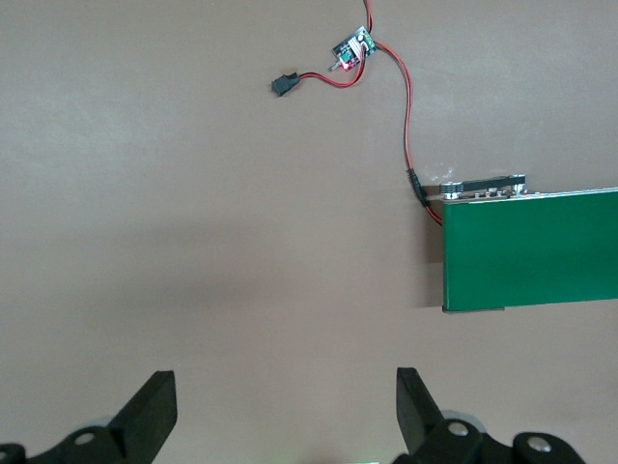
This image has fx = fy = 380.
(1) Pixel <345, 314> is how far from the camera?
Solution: About 0.59 meters
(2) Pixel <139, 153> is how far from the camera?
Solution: About 0.54 meters
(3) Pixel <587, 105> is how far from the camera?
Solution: About 0.52 meters
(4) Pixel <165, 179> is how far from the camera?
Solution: About 0.55 meters
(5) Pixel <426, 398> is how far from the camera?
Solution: About 0.12 meters
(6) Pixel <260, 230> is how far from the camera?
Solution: About 0.56 meters
